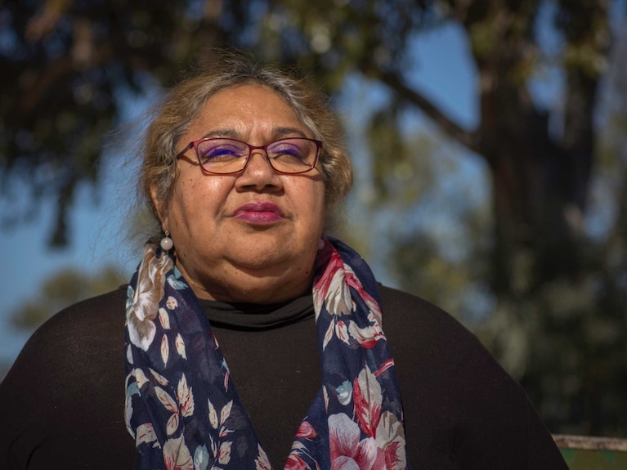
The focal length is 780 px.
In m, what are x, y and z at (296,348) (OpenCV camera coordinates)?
(-0.05, 0.34, 2.36)

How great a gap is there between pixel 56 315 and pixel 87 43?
20.4 feet

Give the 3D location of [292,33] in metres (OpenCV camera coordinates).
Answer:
(-0.20, -1.89, 7.29)

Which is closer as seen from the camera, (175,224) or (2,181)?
(175,224)

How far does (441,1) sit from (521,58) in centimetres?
82

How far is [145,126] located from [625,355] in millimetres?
5988

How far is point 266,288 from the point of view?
7.66 ft

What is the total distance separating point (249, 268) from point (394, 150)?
257 inches

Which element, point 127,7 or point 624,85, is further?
point 624,85

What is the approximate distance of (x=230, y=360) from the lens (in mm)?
2299

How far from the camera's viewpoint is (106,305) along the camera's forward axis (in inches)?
94.8

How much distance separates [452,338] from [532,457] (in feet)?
1.36

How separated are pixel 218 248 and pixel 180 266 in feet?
0.91

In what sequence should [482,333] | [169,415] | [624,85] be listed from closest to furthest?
[169,415] < [482,333] < [624,85]

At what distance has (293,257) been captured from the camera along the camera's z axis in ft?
7.64

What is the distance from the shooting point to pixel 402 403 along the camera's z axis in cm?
228

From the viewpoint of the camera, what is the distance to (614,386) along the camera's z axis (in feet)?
24.1

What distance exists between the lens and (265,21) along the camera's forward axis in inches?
276

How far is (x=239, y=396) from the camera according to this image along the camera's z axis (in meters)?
2.20

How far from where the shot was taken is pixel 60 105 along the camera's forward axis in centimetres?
868

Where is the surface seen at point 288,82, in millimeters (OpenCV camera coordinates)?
(-81, -500, 2558)

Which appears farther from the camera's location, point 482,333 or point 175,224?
point 482,333

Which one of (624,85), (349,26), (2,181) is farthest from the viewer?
(624,85)
